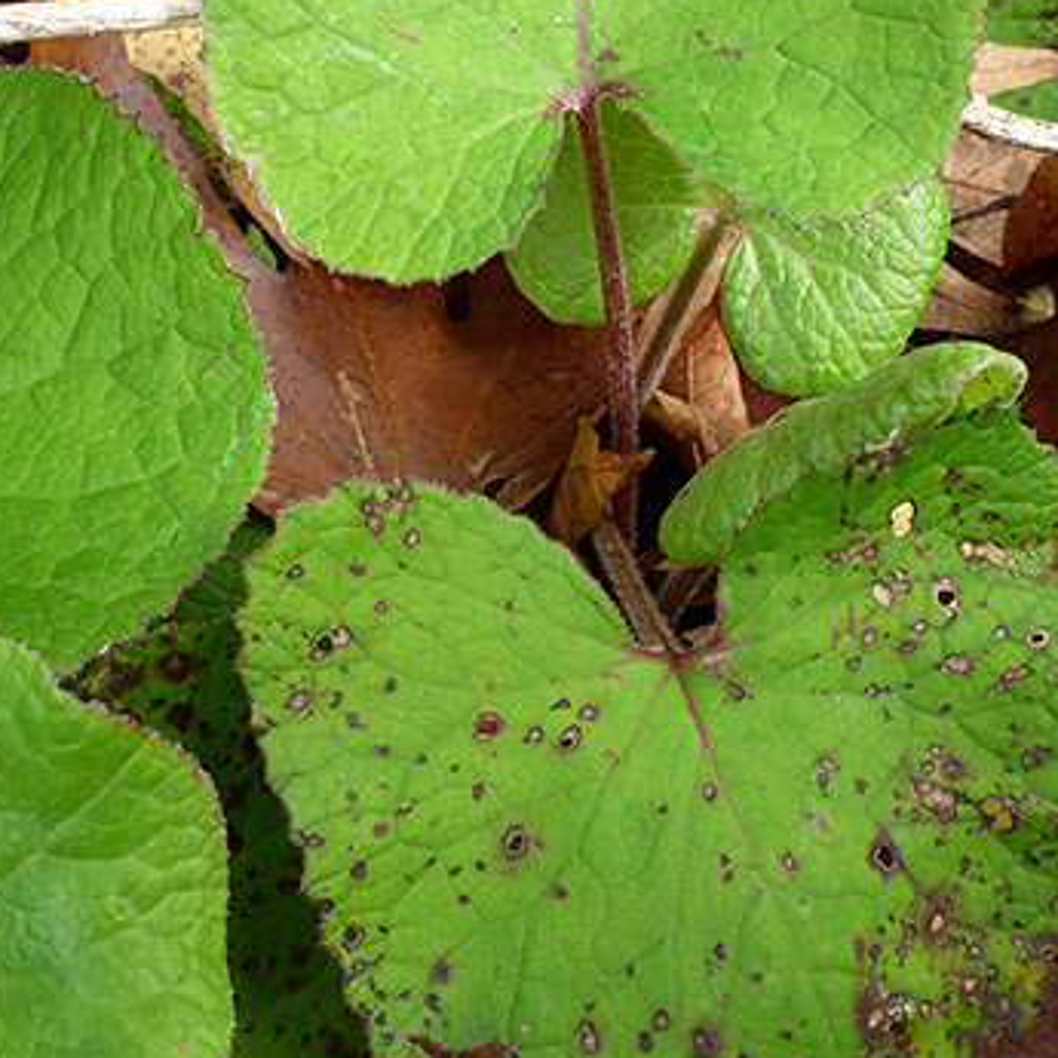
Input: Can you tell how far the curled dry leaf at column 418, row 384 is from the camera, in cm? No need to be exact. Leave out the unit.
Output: 38
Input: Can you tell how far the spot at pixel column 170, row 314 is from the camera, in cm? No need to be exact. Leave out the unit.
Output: 32
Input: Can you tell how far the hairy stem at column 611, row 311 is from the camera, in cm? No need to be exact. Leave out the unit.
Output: 34
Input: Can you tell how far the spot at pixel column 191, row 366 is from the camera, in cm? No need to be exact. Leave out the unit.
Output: 32
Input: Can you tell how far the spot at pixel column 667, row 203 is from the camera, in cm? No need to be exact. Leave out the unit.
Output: 36
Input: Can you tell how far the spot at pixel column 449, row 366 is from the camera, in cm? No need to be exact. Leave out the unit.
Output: 38
